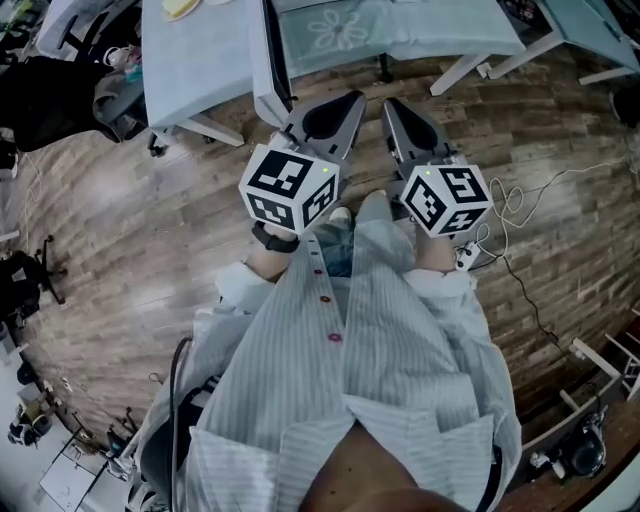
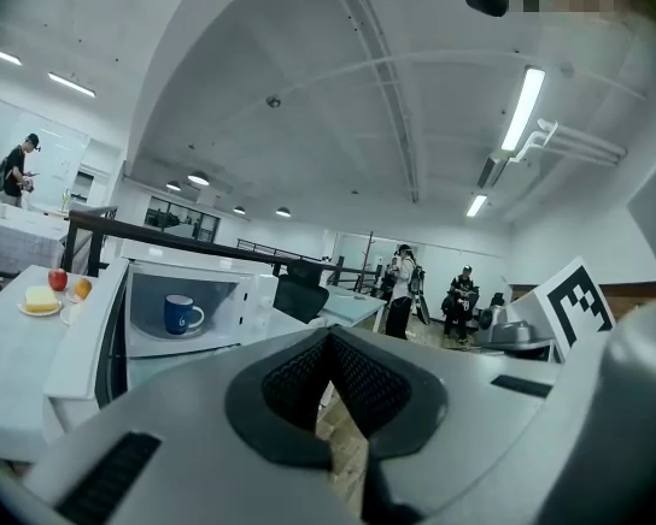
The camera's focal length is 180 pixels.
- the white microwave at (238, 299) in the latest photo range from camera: 0.52 metres
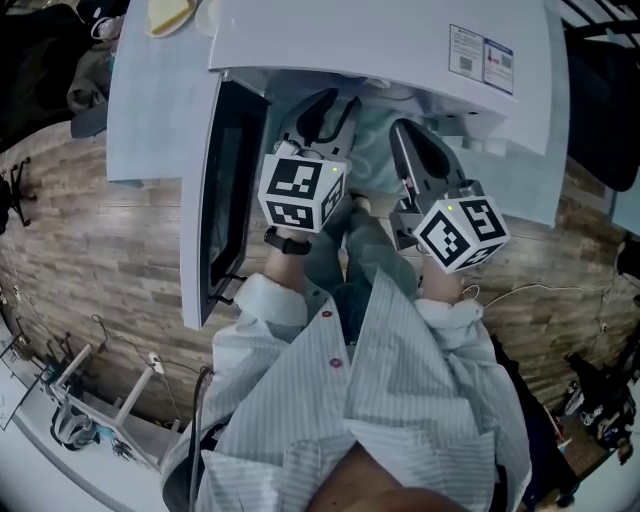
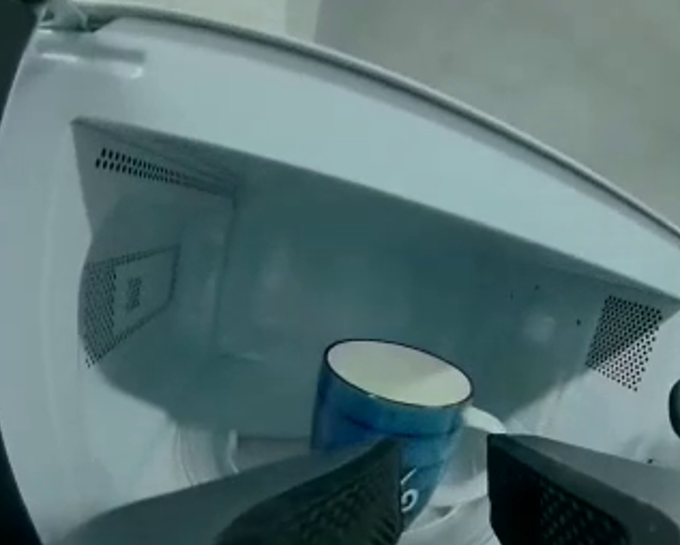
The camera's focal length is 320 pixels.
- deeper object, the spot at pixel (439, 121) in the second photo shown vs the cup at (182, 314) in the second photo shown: the spot at pixel (439, 121) in the second photo shown
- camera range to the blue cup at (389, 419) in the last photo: 0.13 metres
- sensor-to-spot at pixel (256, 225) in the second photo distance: 5.31 metres
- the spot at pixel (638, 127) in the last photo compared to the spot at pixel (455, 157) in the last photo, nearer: the spot at pixel (455, 157) in the last photo
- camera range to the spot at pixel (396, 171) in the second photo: 3.76 metres
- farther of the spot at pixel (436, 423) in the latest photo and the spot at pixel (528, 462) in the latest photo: the spot at pixel (436, 423) in the latest photo
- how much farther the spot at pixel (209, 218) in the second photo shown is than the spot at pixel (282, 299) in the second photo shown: 3.71 metres
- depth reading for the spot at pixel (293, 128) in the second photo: 2.81 metres
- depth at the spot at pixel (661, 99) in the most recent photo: 2.12 metres
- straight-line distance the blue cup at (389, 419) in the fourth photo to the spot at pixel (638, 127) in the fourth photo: 4.78 metres
